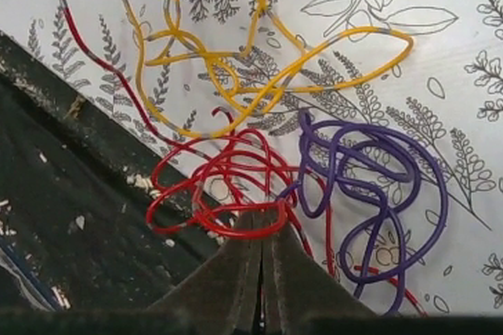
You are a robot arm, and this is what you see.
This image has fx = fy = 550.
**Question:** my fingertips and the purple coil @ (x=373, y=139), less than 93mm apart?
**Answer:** yes

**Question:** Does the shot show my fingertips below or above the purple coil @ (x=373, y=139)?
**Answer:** below

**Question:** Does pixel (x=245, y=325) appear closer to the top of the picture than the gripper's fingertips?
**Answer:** no

